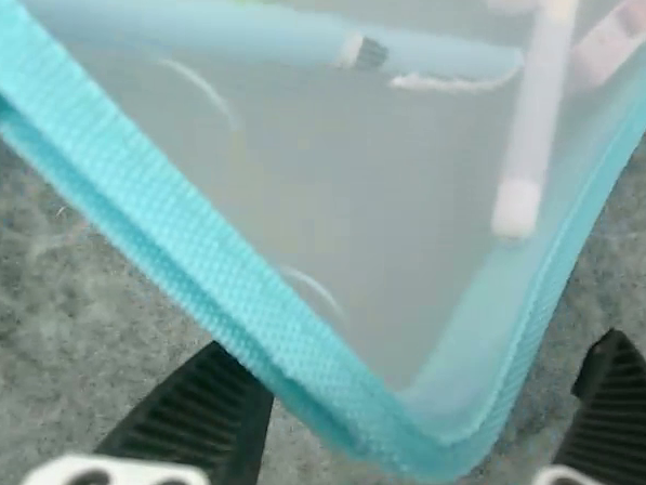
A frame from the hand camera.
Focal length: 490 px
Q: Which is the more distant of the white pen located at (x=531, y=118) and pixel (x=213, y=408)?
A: The white pen located at (x=531, y=118).
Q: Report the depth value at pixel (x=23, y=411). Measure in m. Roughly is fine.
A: About 0.17 m.
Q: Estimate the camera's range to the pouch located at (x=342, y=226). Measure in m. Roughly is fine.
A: About 0.16 m.
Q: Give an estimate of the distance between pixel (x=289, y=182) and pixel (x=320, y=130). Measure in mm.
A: About 20 mm.
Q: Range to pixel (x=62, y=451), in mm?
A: About 173 mm.
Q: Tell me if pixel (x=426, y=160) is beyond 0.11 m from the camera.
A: Yes.
